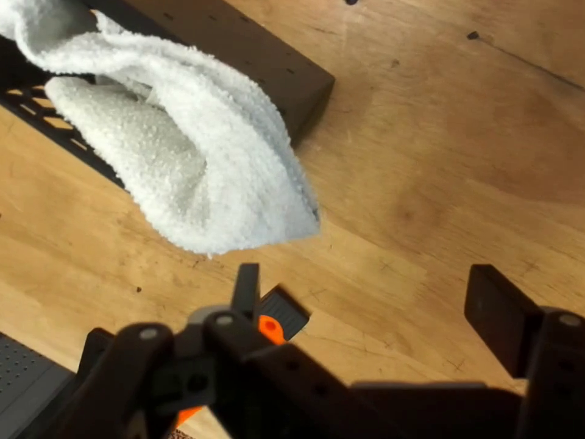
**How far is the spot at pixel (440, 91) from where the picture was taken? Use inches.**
11.4 in

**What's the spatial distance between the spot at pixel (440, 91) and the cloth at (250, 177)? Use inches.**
6.9 in

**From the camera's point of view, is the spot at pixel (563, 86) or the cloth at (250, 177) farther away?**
the spot at pixel (563, 86)

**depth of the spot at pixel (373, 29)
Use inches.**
11.2 in

